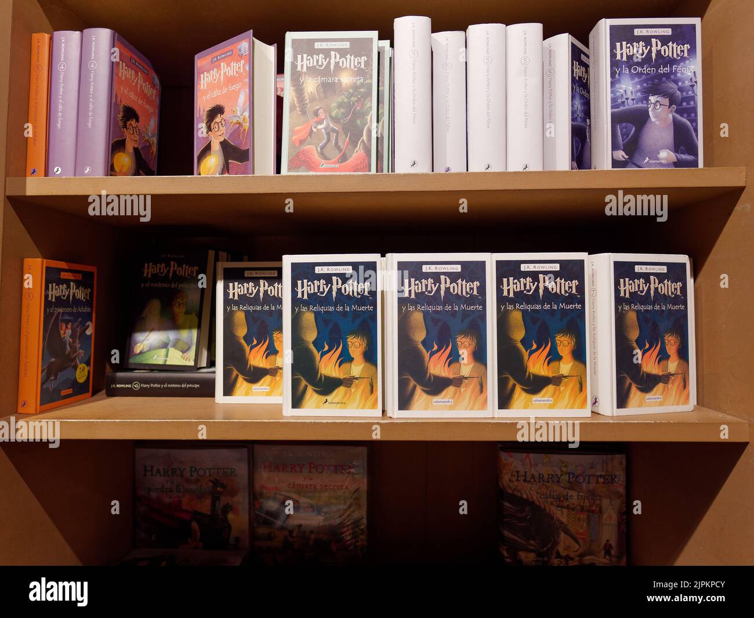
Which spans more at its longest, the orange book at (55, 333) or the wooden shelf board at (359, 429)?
the wooden shelf board
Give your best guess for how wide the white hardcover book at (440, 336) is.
0.141 metres
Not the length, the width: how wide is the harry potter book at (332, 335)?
0.137 metres
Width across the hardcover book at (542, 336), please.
0.131 metres
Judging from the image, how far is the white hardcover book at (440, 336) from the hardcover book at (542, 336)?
0.142 metres
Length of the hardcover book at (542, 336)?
0.223 metres
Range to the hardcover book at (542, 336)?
0.768 metres
